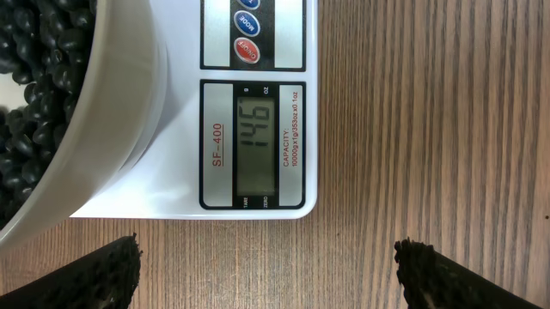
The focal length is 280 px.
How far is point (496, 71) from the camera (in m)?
0.163
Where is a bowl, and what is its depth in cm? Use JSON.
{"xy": [107, 137], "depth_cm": 8.9}
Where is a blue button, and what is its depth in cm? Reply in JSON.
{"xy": [247, 24], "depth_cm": 14.8}
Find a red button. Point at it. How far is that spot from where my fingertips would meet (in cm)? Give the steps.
Where the fingertips would meet: at (273, 253), depth ≈ 9.5 cm
Red button: at (247, 51), depth ≈ 14.7 cm
Forward = object depth − fingertip depth = 14.7 − 9.5 = 5.2 cm
Right of the fingertips ≈ -1.4 cm
Down from the fingertips ≈ -8.9 cm
Straight-line distance = √(forward² + right² + down²) = √(5.2² + (-1.4)² + (-8.9)²) = 10.4 cm
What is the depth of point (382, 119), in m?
0.164
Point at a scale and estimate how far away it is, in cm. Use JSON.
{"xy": [226, 166], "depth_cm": 14.6}
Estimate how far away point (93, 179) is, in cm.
9.4
